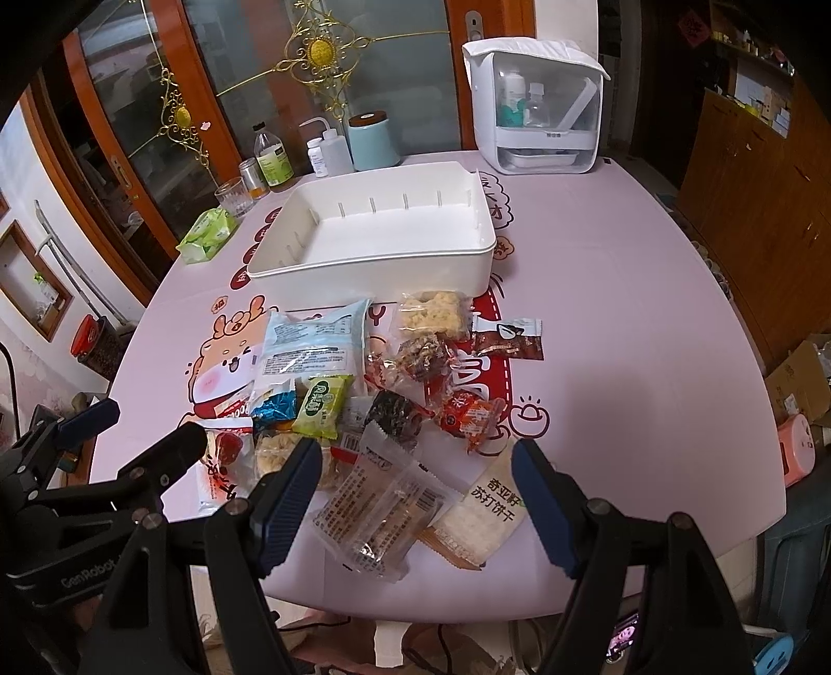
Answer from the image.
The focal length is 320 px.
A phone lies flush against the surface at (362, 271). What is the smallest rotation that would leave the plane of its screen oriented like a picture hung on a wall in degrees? ~5 degrees
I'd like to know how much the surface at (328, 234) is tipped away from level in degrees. ~1 degree
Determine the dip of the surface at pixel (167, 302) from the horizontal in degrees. ~0 degrees
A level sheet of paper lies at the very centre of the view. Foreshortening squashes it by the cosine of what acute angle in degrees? ~36 degrees
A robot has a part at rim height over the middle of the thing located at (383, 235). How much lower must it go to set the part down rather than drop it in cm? ~8.2 cm
